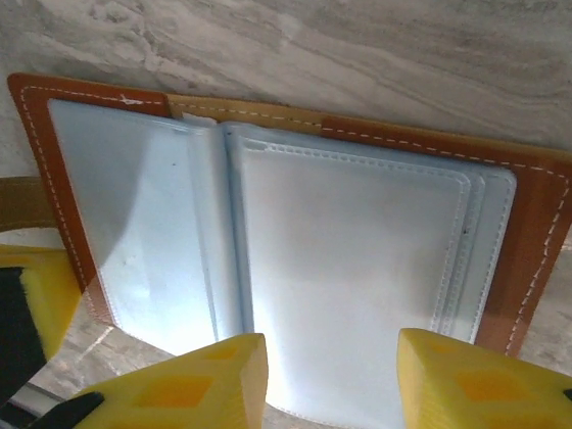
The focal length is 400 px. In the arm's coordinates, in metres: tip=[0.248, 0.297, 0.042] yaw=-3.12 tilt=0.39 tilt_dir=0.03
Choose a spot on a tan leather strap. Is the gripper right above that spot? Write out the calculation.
Tan leather strap: at (24, 202)
Going straight down, the gripper lands at: (360, 295)
Error right in the image ≈ -0.131 m
Error up in the image ≈ 0.010 m
Image right, in the arm's axes = (cos(yaw), sin(yaw)) = (cos(-3.12), sin(-3.12)) = (-1.000, -0.022)
Image up, in the arm's axes = (-sin(yaw), cos(yaw)) = (0.022, -1.000)
Move = error right × image right + error up × image up = -0.131 × (-1.000, -0.022) + 0.010 × (0.022, -1.000) = (0.131, -0.007) m
Goal = tip + move = (0.248, 0.297) + (0.131, -0.007) = (0.379, 0.290) m
Distance to move = √(0.131² + (-0.007)²) = 0.131 m
Lined up (within 0.02 m)? 0.131 ≥ 0.02, so no
